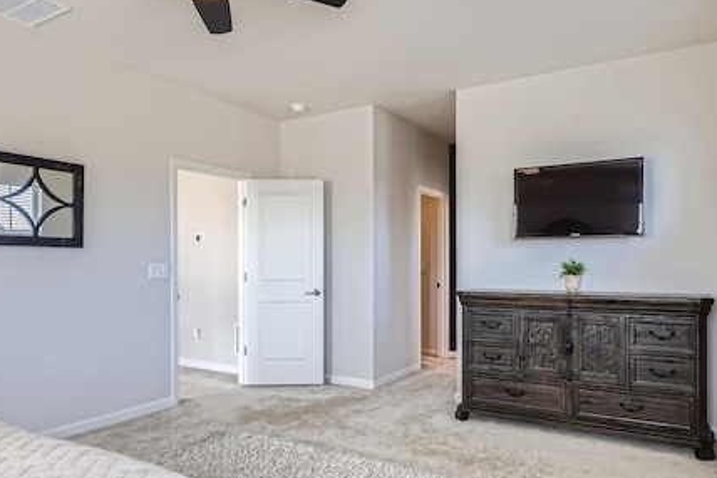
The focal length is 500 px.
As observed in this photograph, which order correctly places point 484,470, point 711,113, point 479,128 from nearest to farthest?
point 484,470, point 711,113, point 479,128

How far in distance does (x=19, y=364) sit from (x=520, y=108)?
3.92 metres

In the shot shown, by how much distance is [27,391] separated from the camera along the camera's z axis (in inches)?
132

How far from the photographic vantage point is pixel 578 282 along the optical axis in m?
3.42

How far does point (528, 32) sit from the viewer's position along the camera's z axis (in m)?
3.16

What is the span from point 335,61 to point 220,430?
108 inches

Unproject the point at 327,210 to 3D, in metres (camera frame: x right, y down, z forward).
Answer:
(-0.29, -0.27, 5.06)

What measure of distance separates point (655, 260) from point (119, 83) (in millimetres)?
4088

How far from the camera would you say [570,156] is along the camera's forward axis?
3.70 m

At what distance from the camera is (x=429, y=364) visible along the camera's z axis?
571cm

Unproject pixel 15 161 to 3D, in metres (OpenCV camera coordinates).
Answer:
(-2.10, -0.47, 3.37)

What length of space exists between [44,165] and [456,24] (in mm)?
2786

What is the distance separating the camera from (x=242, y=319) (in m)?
4.93

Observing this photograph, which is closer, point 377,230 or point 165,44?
point 165,44

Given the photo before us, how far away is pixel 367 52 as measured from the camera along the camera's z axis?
3572 millimetres

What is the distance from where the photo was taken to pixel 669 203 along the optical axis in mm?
3306

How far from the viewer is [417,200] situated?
5.51 meters

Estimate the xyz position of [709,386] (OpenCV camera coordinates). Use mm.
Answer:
(2343, 982, 3082)

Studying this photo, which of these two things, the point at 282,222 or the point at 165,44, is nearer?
the point at 165,44

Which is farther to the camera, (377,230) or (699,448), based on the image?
(377,230)

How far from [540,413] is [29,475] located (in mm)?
2926

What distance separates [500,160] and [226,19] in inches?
92.0

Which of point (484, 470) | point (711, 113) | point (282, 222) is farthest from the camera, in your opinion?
point (282, 222)
